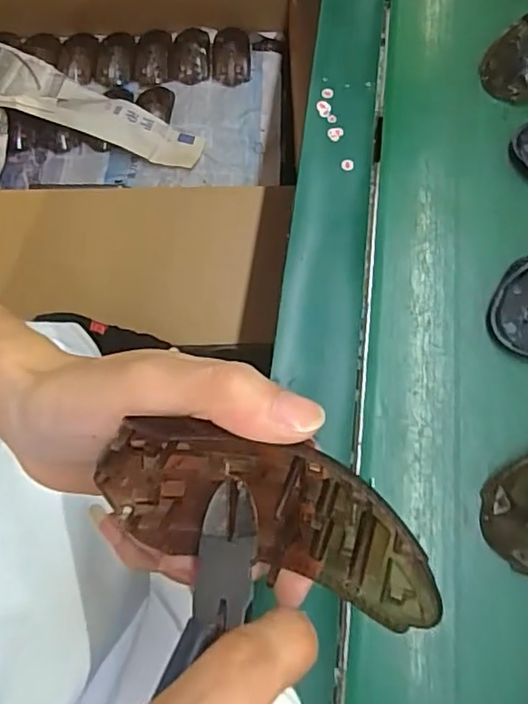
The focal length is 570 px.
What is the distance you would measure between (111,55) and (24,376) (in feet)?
2.52

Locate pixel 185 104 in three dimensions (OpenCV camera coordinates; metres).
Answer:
(-0.119, -0.384, 0.810)

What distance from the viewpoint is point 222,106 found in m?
0.81

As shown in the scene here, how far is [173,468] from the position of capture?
223 mm

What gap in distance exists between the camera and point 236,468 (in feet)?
0.73

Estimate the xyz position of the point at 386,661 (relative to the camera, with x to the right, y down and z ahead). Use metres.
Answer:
(0.061, 0.137, 0.326)

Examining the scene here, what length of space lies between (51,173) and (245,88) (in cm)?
31.9

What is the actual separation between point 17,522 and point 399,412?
0.27m

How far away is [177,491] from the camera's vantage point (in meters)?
0.23

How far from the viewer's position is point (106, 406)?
20.2cm

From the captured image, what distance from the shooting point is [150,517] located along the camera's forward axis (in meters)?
0.23

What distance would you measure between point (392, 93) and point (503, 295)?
6.58 inches

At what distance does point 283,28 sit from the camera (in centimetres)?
82.1

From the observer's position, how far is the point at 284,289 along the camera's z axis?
0.36 metres

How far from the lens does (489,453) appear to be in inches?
13.19

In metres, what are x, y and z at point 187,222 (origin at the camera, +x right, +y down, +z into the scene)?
(-0.087, -0.159, 0.655)

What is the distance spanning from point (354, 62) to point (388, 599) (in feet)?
1.08

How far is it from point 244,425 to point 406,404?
17.6 cm
